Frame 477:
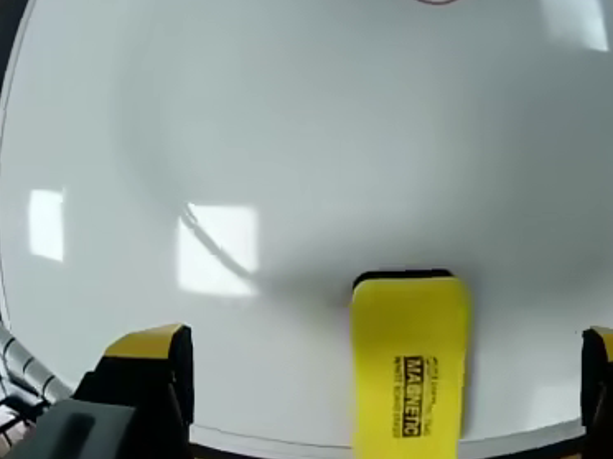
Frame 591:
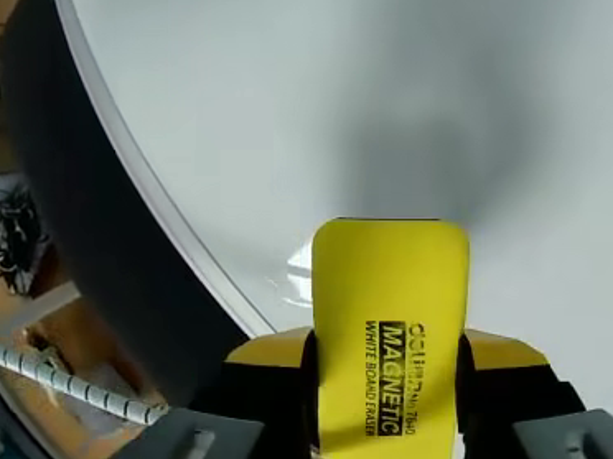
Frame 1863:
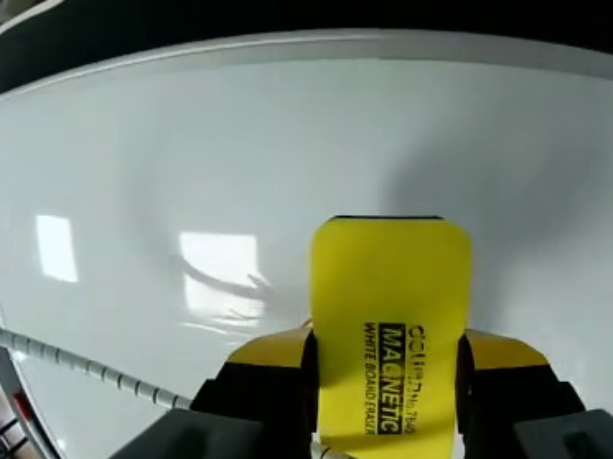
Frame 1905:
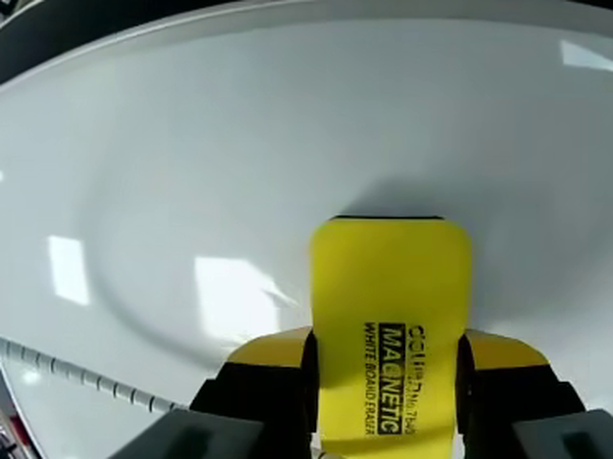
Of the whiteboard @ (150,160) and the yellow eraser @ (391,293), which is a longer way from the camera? The whiteboard.
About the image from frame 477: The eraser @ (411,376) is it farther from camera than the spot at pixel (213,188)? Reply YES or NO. NO.
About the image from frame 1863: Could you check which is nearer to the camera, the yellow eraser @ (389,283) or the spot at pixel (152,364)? The yellow eraser @ (389,283).
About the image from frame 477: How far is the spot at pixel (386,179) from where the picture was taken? 15.5 cm.
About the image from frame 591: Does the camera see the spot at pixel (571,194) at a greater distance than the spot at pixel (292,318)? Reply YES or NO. NO.
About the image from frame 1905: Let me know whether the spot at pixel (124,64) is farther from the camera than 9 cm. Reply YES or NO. YES.
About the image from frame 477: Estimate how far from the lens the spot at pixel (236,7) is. 16.2 cm.
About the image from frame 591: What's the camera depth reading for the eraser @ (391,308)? 9.5 cm.
